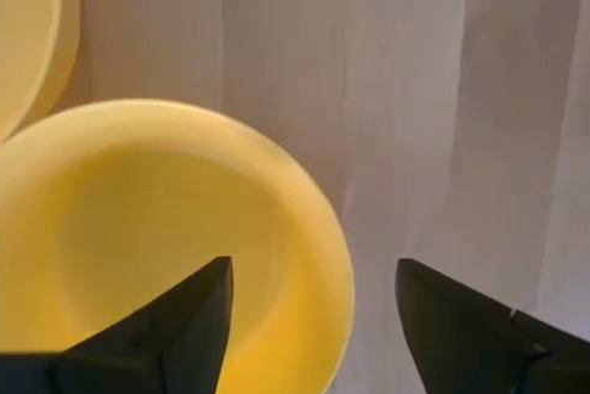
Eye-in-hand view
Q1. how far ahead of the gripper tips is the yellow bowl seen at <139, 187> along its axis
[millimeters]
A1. About 55 millimetres.

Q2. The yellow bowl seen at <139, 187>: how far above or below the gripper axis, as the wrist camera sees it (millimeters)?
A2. You need 12 millimetres up.

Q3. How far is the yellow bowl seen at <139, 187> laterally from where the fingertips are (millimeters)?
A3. 65 millimetres left, roughly.

